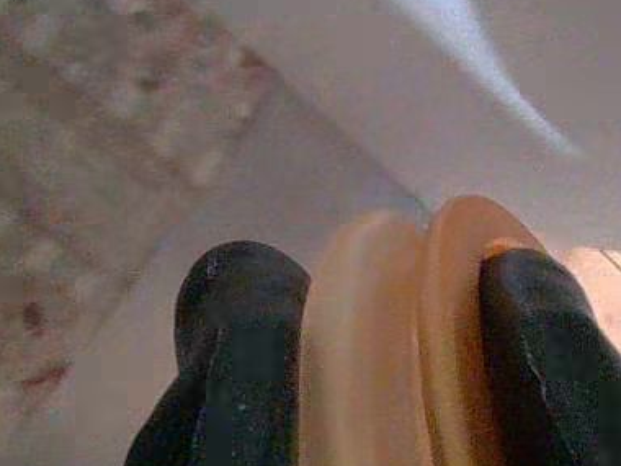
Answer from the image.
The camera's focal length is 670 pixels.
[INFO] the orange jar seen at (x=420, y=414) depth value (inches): 2.6
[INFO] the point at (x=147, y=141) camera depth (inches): 25.4
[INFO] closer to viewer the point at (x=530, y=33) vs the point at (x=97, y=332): point at (x=530, y=33)
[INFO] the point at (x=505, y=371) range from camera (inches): 2.7
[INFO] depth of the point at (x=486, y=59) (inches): 10.1
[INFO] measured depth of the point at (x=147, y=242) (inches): 25.7
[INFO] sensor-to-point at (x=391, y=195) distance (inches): 25.9
